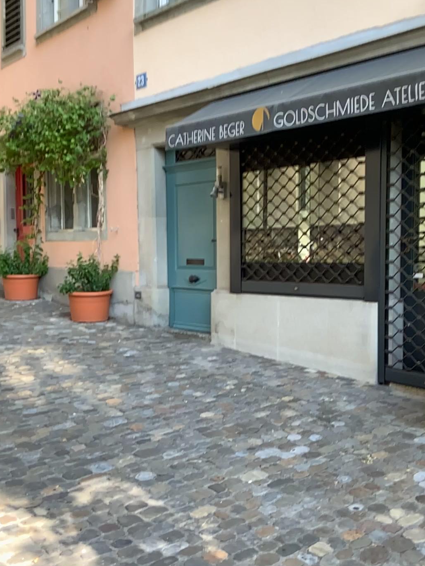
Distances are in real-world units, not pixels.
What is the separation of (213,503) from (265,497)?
10.1 inches

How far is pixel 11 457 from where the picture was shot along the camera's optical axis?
3.58 metres

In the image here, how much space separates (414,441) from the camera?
12.5 ft

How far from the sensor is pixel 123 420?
420cm

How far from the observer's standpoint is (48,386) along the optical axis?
495cm

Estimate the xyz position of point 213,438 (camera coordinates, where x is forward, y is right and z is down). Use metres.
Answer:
(3.87, 0.00, 0.92)

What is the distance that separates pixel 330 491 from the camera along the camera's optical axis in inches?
124

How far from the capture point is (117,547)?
2.60 metres

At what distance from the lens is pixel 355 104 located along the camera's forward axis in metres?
4.44

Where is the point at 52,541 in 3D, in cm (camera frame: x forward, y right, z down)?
(266, -65, 104)

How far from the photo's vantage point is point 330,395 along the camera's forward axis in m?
4.85

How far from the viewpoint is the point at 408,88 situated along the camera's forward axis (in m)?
4.07

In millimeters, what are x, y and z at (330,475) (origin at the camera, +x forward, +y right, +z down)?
(3331, 605, 988)
